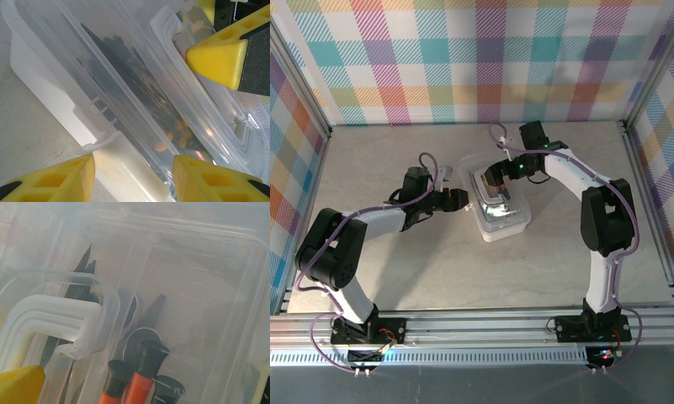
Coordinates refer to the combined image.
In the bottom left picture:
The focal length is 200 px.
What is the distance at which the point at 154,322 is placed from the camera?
0.20 meters

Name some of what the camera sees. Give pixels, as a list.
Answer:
- white handle (48, 319)

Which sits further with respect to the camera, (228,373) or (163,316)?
(163,316)

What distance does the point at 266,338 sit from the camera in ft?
0.50

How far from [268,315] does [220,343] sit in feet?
0.15

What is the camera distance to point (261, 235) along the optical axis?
172 mm

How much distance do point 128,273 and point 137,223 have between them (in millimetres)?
60

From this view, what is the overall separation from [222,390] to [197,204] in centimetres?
18.1

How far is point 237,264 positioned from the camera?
176mm

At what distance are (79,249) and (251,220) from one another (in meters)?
0.20

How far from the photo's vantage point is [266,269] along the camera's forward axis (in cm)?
16.4

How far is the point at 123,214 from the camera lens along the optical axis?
23.6 centimetres

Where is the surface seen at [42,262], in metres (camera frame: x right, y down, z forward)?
(-0.128, -0.057, 0.277)

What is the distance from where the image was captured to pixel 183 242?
20.0 centimetres

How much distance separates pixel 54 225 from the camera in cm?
28.0

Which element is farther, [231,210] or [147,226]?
[147,226]

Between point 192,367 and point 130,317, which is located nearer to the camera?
point 192,367

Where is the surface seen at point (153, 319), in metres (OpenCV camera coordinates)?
(0.019, 0.017, 0.197)
